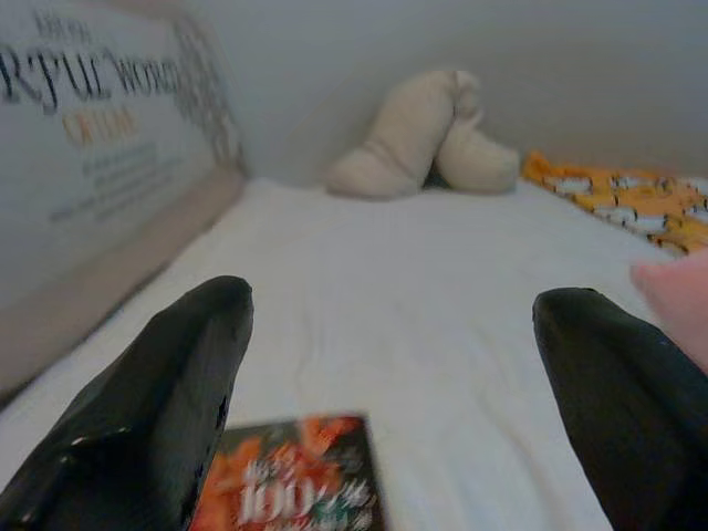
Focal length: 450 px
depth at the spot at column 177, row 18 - 100.8 cm
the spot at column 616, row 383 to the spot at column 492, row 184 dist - 105.4 cm
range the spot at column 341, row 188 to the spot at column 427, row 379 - 72.0 cm
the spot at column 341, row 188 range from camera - 106.6 cm
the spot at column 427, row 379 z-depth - 41.4 cm
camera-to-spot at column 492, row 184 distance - 106.4 cm
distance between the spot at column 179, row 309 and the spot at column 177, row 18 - 114.6 cm
